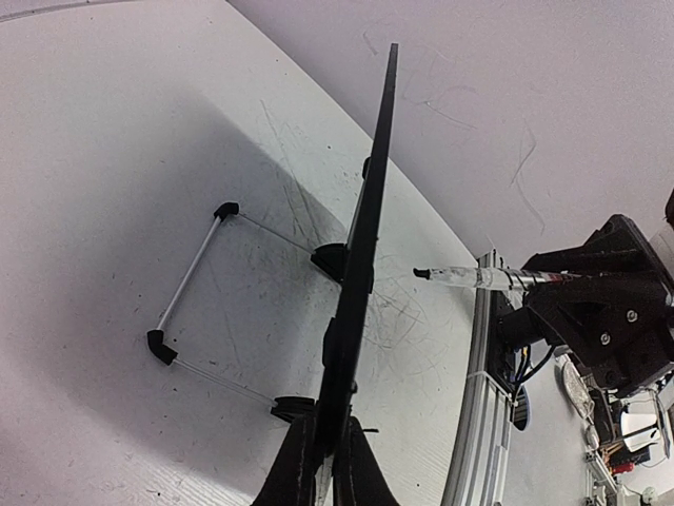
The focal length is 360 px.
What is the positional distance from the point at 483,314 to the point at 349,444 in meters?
0.52

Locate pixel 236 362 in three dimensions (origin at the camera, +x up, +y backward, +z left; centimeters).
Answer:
(-8.6, -25.3, 6.8)

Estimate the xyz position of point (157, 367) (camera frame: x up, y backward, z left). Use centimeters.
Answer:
(-8.1, -21.2, 11.4)

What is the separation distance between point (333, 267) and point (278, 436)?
17.7cm

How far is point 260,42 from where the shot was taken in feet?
1.77

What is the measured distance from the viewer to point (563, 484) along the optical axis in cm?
47.1

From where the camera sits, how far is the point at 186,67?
0.38 metres

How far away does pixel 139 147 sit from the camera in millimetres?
286

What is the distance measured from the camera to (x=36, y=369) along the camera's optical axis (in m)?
0.16

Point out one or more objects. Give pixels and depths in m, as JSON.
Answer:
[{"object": "marker", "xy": [478, 277], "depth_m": 0.153}]

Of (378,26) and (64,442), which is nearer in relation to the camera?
(64,442)

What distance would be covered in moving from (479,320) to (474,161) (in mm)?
273

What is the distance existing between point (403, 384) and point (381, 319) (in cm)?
7.4

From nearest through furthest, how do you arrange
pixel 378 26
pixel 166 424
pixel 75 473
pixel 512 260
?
pixel 75 473, pixel 166 424, pixel 378 26, pixel 512 260

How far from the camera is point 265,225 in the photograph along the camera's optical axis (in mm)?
343

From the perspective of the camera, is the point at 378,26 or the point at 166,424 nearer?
the point at 166,424

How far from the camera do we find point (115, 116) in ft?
0.93

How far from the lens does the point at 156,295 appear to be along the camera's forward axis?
0.24 metres
